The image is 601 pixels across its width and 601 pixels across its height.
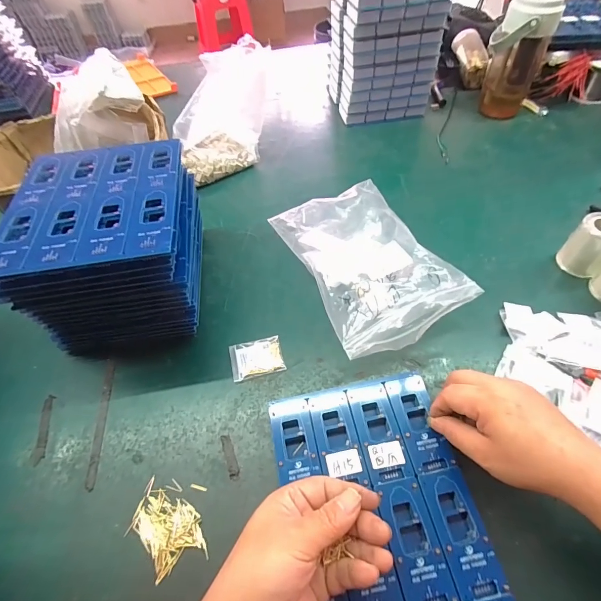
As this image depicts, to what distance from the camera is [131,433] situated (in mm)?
368

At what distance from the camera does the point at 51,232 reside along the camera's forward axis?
32.1 cm

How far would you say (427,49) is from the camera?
0.623m

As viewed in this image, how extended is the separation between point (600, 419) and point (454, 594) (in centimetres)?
21.5

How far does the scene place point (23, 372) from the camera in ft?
1.360

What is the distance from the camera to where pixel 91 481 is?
34.5cm

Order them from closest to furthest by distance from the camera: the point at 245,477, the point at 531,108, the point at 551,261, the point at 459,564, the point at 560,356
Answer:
the point at 459,564, the point at 245,477, the point at 560,356, the point at 551,261, the point at 531,108

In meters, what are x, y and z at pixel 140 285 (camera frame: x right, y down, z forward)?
(-0.156, -0.015, 0.344)

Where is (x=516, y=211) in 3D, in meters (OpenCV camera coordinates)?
(0.329, -0.136, 0.536)

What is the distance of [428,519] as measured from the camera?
29.9 centimetres

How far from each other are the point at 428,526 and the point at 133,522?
0.261 m

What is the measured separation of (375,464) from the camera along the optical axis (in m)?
0.326

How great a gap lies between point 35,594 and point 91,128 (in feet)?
1.846

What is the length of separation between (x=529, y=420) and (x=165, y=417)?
0.338 meters

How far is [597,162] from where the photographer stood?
599 mm

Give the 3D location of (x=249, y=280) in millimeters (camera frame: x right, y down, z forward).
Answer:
(-70, -27, 483)

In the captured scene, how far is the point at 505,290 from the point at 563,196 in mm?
246

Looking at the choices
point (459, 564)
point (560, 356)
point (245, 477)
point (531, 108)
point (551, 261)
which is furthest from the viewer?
point (531, 108)

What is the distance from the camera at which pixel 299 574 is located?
226 mm

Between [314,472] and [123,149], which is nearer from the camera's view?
[314,472]

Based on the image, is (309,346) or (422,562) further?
(309,346)

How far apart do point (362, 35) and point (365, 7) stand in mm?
36
